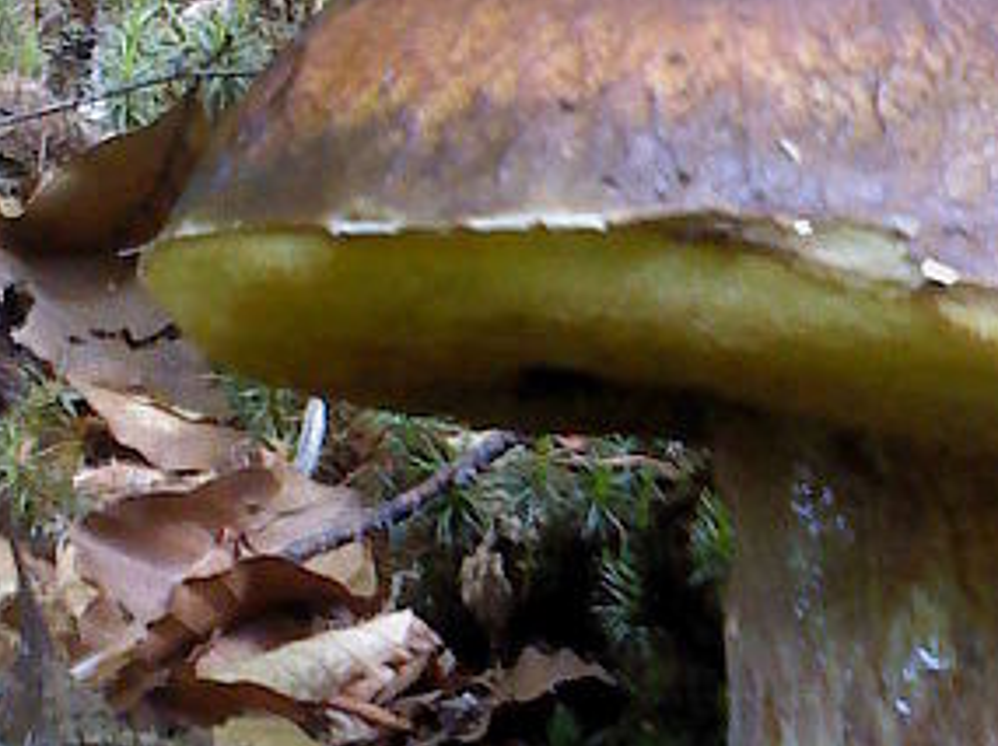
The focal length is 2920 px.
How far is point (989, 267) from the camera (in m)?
0.274
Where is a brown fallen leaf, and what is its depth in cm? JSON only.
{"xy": [215, 541], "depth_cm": 42.2}
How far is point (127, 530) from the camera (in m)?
0.415
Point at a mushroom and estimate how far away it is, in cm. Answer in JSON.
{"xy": [894, 397], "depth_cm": 30.9}
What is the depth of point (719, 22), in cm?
28.3
